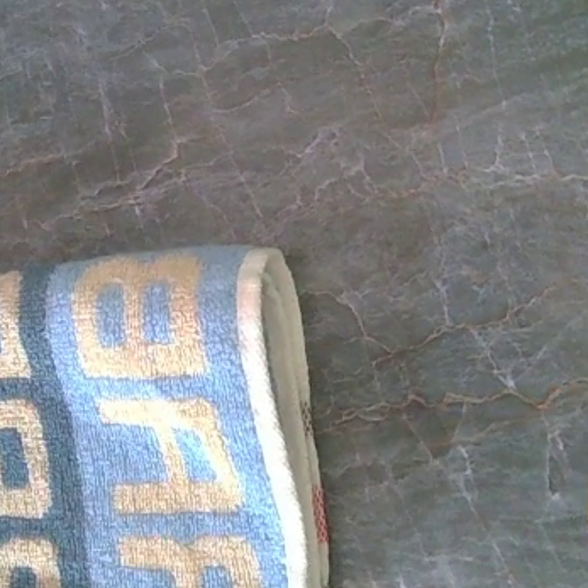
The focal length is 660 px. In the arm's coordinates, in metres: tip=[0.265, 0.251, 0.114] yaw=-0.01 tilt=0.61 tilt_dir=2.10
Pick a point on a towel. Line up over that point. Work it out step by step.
Towel: pixel (102, 414)
Going straight down, the gripper lands at: (377, 382)
Gap right in the picture ≈ -0.075 m
Gap up in the picture ≈ -0.010 m
Picture right, in the arm's axes = (cos(yaw), sin(yaw)) = (cos(-0.01), sin(-0.01)) = (1.000, -0.010)
Picture up, in the arm's axes = (-sin(yaw), cos(yaw)) = (0.010, 1.000)
Move = gap right × picture right + gap up × picture up = -0.075 × (1.000, -0.010) + (-0.010) × (0.010, 1.000) = (-0.075, -0.009) m
Target = tip + move = (0.265, 0.251) + (-0.075, -0.009) = (0.190, 0.242) m
Distance to move = √((-0.075)² + (-0.009)²) = 0.076 m
Lined up already (within 0.02 m)? 0.076 ≥ 0.02, so no
